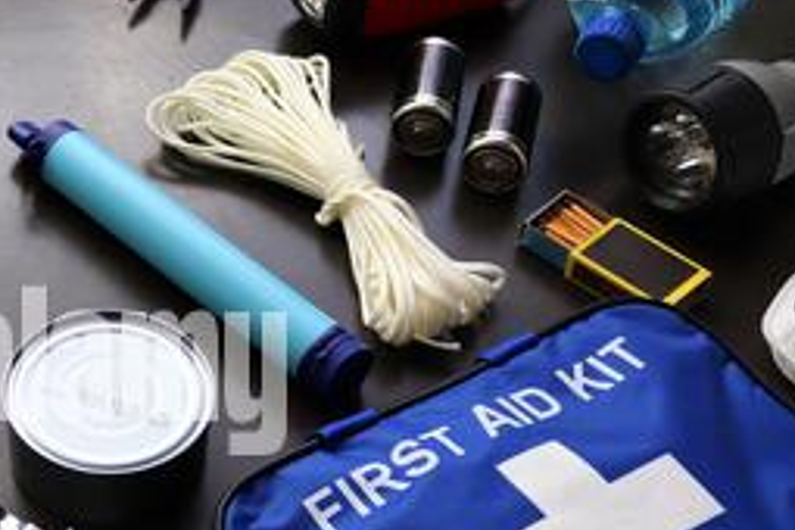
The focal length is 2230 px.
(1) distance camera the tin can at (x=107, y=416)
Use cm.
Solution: 92.6 cm
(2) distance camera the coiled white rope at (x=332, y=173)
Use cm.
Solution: 103.5 cm
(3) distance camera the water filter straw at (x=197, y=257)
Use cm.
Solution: 100.3 cm
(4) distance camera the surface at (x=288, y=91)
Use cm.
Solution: 106.9 cm
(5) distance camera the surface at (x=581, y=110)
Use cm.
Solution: 110.0 cm
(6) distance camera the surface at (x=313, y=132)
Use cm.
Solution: 105.2 cm
